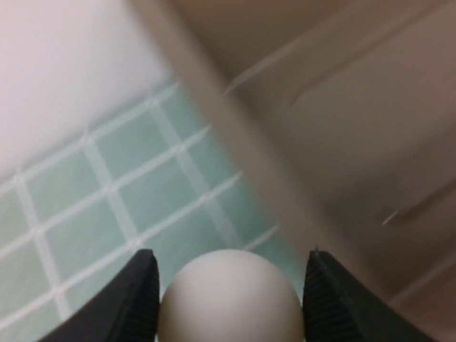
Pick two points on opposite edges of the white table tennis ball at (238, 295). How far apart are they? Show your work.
Real size ≈ 3.4 cm
Opposite edges: (163, 295), (297, 295)
Size in the image = 297 − 163 = 134 px
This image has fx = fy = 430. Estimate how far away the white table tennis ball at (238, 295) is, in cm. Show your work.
Depth = focal length × real size / size in the image = 430 × 3.4 / 134 = 10.9 cm
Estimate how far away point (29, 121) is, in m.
0.262
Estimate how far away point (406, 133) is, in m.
0.226
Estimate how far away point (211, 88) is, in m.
0.168
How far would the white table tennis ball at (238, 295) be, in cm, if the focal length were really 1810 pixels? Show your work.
Depth = focal length × real size / size in the image = 1810 × 3.4 / 134 = 45.9 cm
